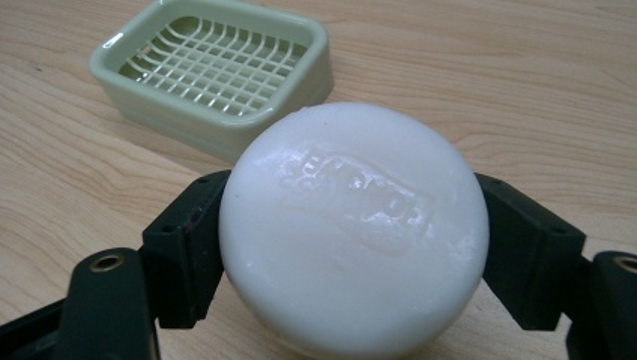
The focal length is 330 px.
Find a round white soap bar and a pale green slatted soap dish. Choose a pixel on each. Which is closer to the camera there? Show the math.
Round white soap bar: at (355, 221), depth ≈ 7.2 cm
Pale green slatted soap dish: at (211, 66), depth ≈ 19.2 cm
Comparison: 7.2 < 19.2
Answer: round white soap bar
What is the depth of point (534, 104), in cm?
17.8
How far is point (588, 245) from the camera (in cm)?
13.7
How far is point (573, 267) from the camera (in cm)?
6.7
